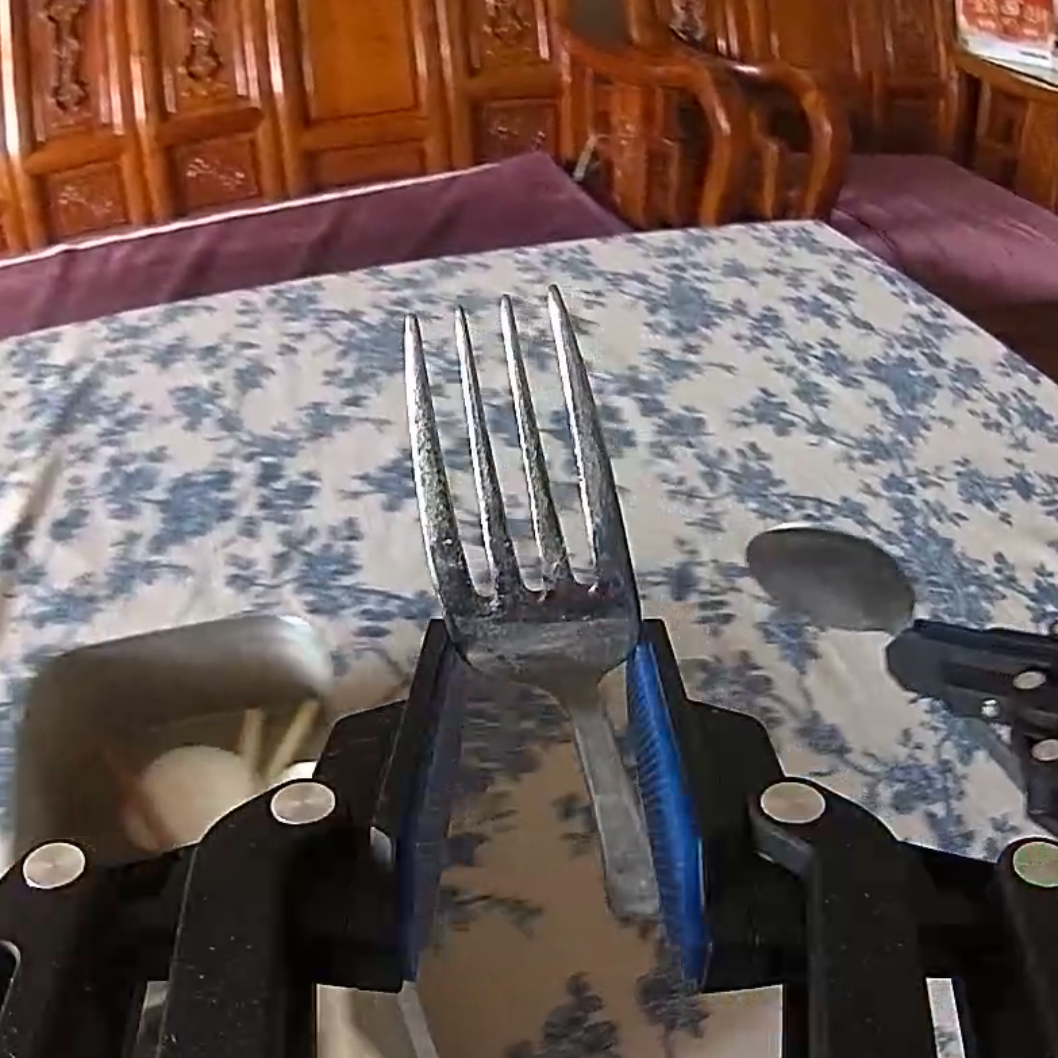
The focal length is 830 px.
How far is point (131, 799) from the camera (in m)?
0.27
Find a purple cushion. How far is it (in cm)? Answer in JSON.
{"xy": [981, 247], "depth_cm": 97.5}
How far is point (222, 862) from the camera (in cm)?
6.9
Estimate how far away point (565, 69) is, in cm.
124.4
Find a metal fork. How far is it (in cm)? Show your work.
Position in the image: (568, 631)
Edge pixels: (450, 634), (637, 595)
Apparent size = √((637 − 450)² + (634 − 595)²) = 191 px
Real size ≈ 2.9 cm
Depth = focal length × real size / apparent size = 830 × 2.9 / 191 = 12.6 cm
